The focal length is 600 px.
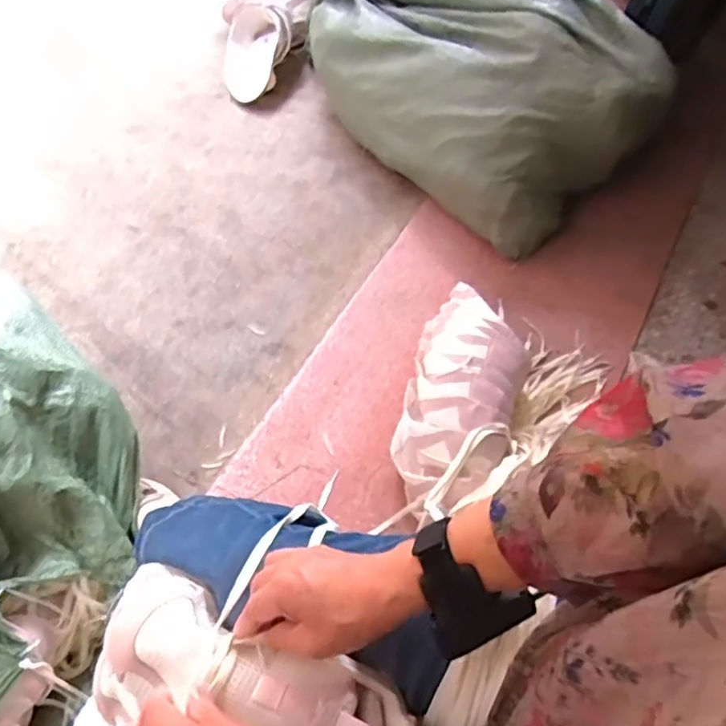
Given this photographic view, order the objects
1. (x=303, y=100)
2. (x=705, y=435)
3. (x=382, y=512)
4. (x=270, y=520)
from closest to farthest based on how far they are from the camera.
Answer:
(x=705, y=435), (x=270, y=520), (x=382, y=512), (x=303, y=100)

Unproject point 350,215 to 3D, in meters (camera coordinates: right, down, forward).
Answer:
(-0.025, -0.321, 1.287)

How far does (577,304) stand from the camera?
3.872ft

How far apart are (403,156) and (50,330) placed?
2.417ft

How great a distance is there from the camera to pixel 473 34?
3.523ft

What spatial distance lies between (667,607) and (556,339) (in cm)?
88.9

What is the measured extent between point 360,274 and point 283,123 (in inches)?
20.14

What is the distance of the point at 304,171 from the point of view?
51.19 inches

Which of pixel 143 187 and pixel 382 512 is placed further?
pixel 143 187

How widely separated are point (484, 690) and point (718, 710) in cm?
23.6

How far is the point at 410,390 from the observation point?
0.959 metres

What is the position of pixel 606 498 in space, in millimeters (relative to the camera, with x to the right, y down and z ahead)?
(130, 72, 315)

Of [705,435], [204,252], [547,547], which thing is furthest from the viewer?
[204,252]

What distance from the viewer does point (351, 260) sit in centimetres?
124.5

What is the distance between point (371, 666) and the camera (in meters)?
0.450

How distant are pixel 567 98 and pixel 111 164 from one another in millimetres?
960

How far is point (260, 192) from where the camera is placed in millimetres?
1276

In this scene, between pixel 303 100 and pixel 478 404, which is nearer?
pixel 478 404

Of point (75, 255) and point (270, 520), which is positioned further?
point (75, 255)

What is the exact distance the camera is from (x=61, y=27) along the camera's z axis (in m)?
1.692

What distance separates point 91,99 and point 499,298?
3.593ft

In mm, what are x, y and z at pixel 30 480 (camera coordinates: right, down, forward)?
(-383, 135, 699)

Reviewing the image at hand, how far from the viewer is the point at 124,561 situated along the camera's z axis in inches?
29.92
